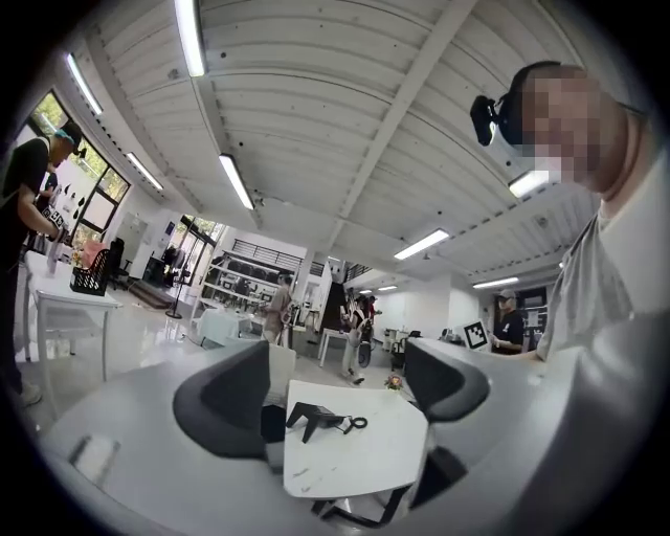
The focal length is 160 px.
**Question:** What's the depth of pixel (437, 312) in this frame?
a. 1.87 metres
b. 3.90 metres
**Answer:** b

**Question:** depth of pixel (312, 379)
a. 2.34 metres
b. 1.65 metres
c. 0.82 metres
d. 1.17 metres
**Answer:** a

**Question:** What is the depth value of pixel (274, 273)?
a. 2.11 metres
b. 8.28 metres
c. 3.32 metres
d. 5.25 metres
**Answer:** c

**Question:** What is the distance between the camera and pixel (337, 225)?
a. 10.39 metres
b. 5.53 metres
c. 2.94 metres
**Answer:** c

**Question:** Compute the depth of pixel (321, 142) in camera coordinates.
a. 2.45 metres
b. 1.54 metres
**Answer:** b

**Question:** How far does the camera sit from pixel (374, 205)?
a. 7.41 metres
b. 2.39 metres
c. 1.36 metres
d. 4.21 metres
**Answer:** b

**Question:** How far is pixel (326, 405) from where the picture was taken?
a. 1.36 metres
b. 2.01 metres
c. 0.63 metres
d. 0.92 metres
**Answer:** c

